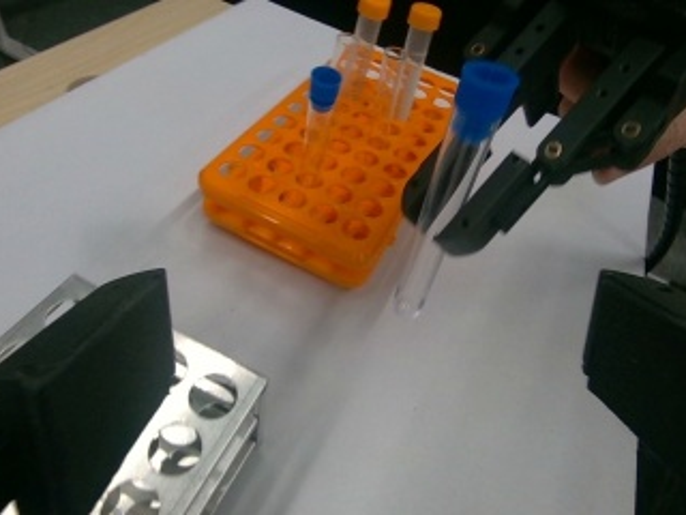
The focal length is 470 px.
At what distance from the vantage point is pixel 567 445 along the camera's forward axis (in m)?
0.275

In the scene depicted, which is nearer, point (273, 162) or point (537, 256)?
point (273, 162)

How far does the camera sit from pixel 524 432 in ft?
0.903

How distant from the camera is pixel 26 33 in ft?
5.349

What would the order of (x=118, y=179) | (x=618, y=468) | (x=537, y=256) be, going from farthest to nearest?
1. (x=537, y=256)
2. (x=118, y=179)
3. (x=618, y=468)

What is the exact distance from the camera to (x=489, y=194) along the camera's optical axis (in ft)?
0.506

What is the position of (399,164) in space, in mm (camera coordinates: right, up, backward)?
(41, 67, -335)

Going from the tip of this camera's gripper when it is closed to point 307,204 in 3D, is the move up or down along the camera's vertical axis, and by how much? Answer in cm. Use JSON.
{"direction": "up", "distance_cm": 4.0}

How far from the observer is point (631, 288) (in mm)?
78

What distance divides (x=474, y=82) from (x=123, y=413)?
0.117m

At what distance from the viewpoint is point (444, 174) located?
0.501 feet

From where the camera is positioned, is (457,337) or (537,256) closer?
(457,337)

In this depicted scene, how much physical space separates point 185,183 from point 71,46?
0.863 feet

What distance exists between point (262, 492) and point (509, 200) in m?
0.181

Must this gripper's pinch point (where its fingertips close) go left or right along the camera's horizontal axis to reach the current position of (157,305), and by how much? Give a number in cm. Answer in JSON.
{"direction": "left", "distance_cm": 4.1}

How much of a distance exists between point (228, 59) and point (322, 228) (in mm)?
285

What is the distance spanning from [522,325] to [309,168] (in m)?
0.181

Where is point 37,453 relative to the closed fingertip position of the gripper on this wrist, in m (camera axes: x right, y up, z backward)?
(-0.046, -0.017, 0.056)

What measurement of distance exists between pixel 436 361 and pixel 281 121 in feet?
0.676

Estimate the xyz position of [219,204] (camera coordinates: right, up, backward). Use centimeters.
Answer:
(-7.8, 3.3, -29.6)

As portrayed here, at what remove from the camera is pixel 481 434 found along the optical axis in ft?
0.885

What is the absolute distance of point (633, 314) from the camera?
0.076 metres

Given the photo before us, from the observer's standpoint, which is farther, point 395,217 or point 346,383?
point 395,217

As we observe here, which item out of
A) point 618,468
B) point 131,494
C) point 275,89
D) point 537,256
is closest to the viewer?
point 131,494

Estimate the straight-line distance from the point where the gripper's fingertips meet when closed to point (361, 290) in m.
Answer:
0.205

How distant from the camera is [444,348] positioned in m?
0.302

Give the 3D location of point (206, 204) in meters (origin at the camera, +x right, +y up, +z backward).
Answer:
(-0.092, 0.035, -0.312)
